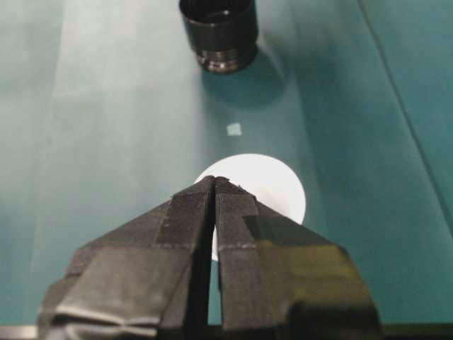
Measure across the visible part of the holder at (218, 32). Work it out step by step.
True size: about 6.6 cm
Opposite edges: (187, 36), (257, 36)
Apparent size = 257 - 187 = 70 px
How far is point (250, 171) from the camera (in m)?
0.368
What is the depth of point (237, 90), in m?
0.426
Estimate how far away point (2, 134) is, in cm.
44.2
